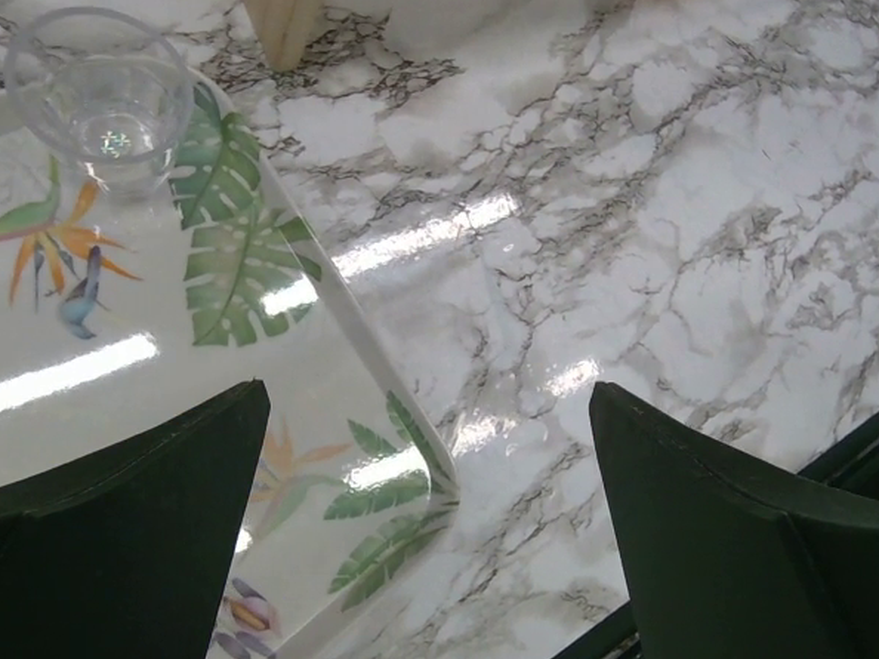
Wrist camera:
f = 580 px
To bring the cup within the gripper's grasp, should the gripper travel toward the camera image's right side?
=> No
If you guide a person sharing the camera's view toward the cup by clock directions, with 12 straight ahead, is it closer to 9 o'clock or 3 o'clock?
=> 9 o'clock
